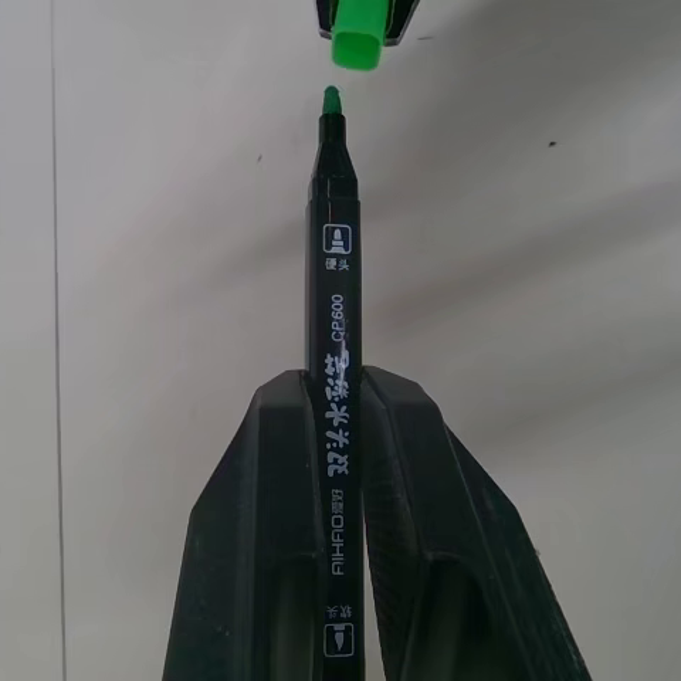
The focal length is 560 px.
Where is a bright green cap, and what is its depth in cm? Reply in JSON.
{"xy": [358, 29], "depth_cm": 11.4}
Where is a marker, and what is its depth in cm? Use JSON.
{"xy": [332, 247], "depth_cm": 9.9}
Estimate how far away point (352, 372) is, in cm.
9.3
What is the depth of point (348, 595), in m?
0.083
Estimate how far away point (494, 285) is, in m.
0.174
